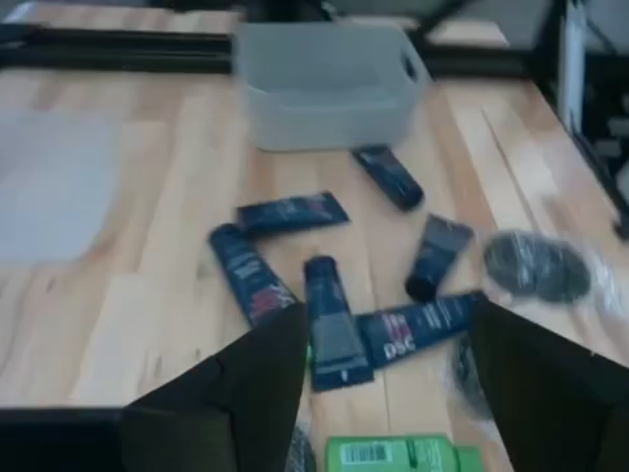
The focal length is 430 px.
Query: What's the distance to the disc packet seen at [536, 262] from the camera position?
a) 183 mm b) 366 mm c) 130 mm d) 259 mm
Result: b
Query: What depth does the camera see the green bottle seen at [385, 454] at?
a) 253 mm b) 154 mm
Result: a
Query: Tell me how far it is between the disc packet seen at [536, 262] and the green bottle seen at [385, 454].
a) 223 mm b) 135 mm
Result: a
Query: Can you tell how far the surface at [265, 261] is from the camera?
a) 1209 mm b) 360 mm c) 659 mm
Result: b
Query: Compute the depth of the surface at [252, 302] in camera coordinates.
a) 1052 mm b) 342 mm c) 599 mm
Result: b
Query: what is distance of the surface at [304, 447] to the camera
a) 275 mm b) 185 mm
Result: a
